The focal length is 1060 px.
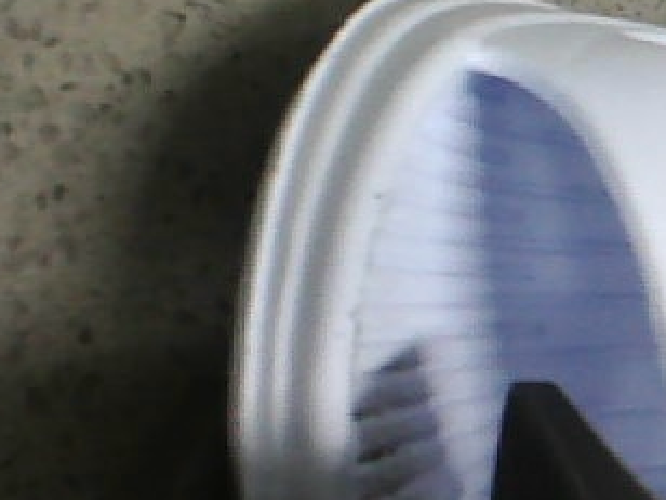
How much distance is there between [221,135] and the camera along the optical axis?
5.51 inches

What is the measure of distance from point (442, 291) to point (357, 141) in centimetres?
2.1

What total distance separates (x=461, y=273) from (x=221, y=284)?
0.03 metres

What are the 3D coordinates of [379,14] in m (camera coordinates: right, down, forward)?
(0.006, -0.029, 0.131)

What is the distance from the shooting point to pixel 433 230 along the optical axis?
0.12m

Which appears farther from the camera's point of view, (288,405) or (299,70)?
(299,70)

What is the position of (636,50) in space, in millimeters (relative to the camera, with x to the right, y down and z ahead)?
(40, -26, 136)

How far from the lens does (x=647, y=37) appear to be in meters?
0.15

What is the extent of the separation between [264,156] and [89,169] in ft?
0.09

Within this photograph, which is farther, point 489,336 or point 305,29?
point 305,29

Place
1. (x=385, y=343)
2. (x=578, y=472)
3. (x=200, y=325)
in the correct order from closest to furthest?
(x=578, y=472)
(x=385, y=343)
(x=200, y=325)

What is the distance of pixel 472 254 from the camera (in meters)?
0.12

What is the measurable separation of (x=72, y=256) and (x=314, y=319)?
3.7 centimetres

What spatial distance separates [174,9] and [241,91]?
14 mm

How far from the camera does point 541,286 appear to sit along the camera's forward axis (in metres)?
0.13

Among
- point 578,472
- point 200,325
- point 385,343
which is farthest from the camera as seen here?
point 200,325

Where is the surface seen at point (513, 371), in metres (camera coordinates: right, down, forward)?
(0.021, 0.014, 0.125)

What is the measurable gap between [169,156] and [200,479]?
5.4 centimetres

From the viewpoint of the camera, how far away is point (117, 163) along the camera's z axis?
130 millimetres

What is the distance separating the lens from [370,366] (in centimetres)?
11.0

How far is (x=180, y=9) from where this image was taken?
137 mm

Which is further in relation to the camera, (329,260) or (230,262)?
(230,262)

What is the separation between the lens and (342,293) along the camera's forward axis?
104 mm
